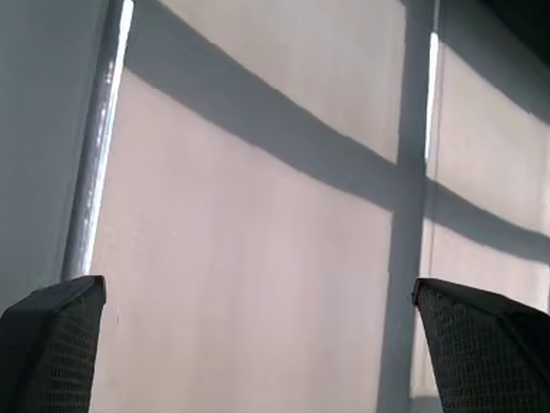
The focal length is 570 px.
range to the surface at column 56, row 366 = 7.3 cm
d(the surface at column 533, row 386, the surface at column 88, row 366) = 6.7 cm
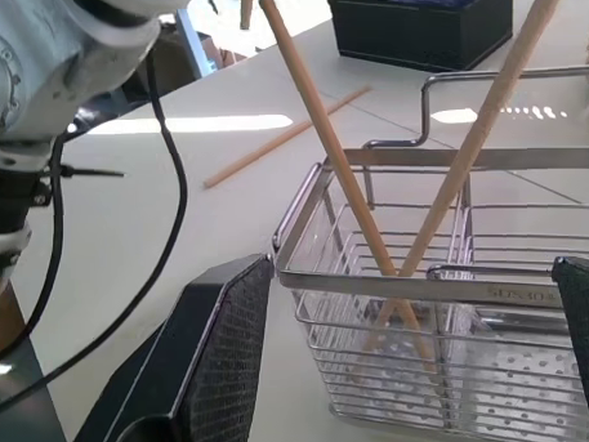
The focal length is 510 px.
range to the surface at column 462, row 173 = 21.8 cm
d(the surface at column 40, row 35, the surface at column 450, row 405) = 25.6 cm
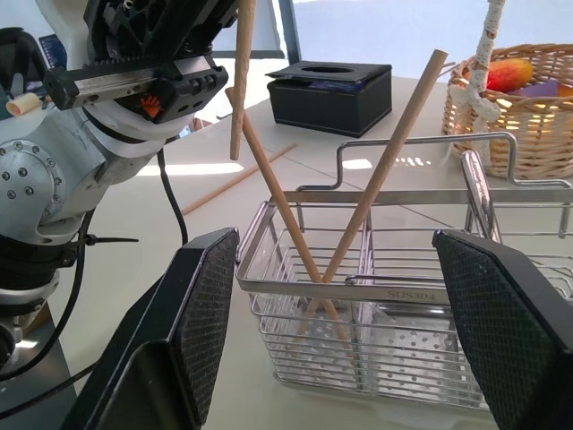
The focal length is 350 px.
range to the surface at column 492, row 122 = 39.9 cm
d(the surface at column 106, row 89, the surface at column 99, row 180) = 9.4 cm
